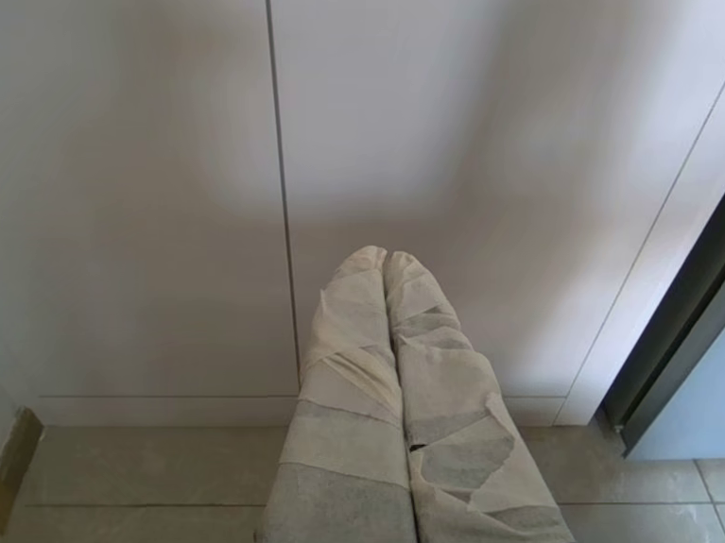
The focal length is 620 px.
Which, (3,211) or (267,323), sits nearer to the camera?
(3,211)

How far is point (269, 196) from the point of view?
0.76 metres

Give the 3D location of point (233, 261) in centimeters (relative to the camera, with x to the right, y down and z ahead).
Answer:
(-17.6, -1.5, 83.3)

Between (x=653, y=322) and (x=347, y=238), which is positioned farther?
(x=653, y=322)

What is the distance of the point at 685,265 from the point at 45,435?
42.85 inches

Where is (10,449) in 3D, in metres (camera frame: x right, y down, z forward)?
(-0.581, 0.293, 0.992)

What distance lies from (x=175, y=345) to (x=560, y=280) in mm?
573

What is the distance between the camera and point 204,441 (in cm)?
112.3

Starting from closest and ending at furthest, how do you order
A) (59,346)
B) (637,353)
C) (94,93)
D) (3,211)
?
(94,93) → (3,211) → (59,346) → (637,353)

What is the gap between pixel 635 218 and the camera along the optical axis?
82.5 centimetres

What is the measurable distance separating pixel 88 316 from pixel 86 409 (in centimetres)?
26.3

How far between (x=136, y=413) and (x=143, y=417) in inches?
0.70

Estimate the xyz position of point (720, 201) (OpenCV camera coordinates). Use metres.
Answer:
(0.461, -0.090, 0.857)

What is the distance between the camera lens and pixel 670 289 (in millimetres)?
977

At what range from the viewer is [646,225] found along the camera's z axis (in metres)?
0.83

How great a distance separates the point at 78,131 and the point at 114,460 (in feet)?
2.14

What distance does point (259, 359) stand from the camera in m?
0.99

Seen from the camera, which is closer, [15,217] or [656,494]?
[15,217]

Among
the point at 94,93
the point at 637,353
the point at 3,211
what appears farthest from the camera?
the point at 637,353

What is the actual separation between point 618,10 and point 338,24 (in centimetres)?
26.4

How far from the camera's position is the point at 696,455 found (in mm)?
1123

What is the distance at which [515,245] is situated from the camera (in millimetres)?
843

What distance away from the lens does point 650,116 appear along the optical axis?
2.344 ft
